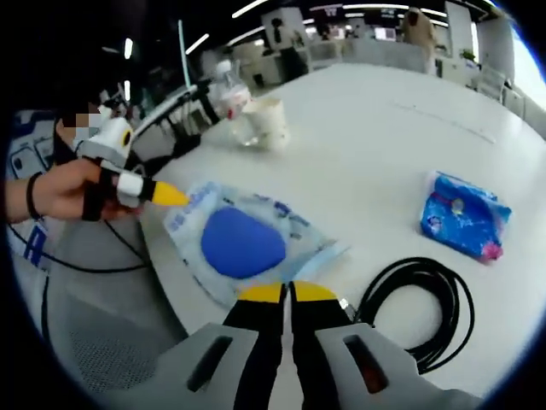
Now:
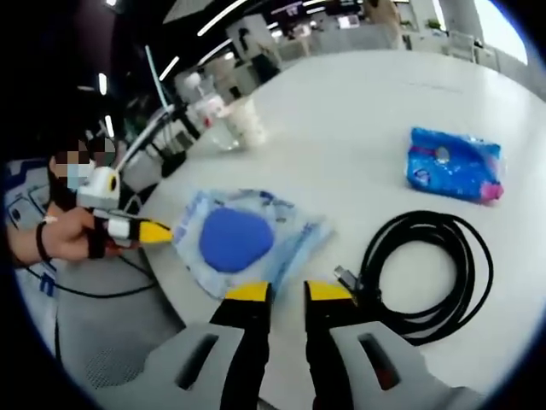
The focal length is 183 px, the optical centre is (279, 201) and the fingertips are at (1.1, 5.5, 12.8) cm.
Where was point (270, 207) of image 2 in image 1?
[286, 220]
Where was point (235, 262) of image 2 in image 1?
[241, 268]
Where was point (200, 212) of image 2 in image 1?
[206, 204]
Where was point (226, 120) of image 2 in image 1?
[251, 116]
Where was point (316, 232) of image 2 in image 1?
[329, 255]
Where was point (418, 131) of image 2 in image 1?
[442, 179]
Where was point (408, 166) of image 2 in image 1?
[423, 212]
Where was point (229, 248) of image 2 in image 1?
[236, 254]
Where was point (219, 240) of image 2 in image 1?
[224, 241]
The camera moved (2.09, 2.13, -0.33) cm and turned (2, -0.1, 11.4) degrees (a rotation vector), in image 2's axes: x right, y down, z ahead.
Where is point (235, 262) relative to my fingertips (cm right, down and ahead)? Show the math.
Match in image 1: (241, 268)
Lens distortion: small
Corrected for the turn = (241, 268) rotated by (-2, 0.1, -11.4) degrees = (256, 282)
Disparity in x = 256 - 235 = 21 px
Pixels from centre = 256 - 279 = -23 px
Depth = (focal length * move right - pixels from centre * move ahead) / disparity = (183 * 2.09 - (-23) * (-0.33)) / 21 = (382.47 - 7.59) / 21 = 374.88 / 21 = 17.9 cm
Right of the camera ~ -4.6 cm
Down from the camera ~ 6.3 cm
Offset = (right, down, depth) - fingertips = (-4.6, 6.3, 17.9) - (1.1, 5.5, 12.8) = (-5.7, 0.8, 5.1) cm
Between the fingers? no
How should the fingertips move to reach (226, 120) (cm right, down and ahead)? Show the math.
Match in image 1: (251, 116)
Lens distortion: too large to triangulate
Depth ~ 26.9 cm
Right of the camera ~ -8.7 cm
Down from the camera ~ -13.4 cm
Offset = (right, down, depth) - fingertips = (-8.7, -13.4, 26.9) - (1.1, 5.5, 12.8) = (-9.8, -18.9, 14.1) cm
Between the fingers? no
